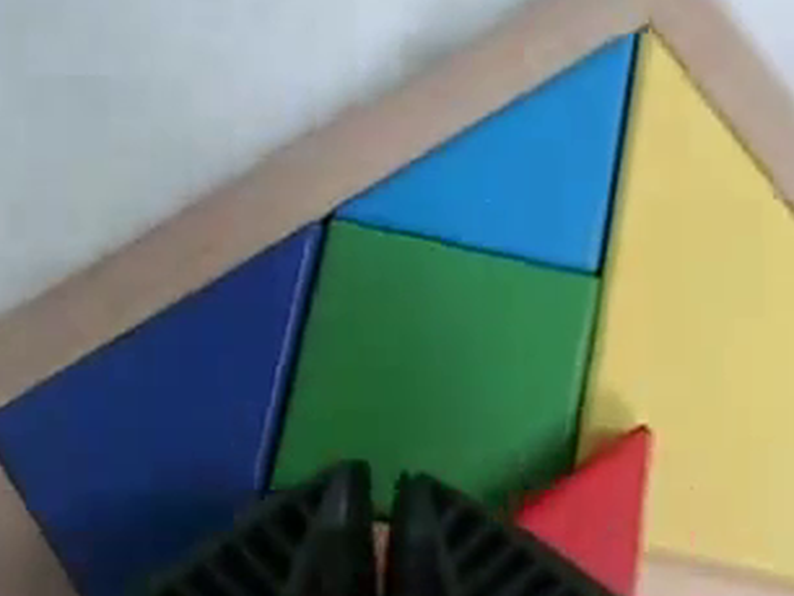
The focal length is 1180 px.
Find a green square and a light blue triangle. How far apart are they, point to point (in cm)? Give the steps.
Green square: pixel (439, 364), depth ≈ 15.5 cm
Light blue triangle: pixel (517, 169), depth ≈ 16.1 cm
Difference across the image ≈ 2.9 cm
Depth difference = 16.1 − 15.5 = 0.6 cm
Distance = √(difference across the image² + depth difference²) = √(2.9² + 0.6²) = 3.0 cm
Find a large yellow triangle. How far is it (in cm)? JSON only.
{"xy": [790, 402], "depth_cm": 15.7}
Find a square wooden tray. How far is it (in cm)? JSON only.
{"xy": [167, 260], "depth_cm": 15.9}
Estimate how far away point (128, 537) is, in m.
0.15
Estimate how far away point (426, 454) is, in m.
0.15
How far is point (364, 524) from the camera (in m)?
0.13
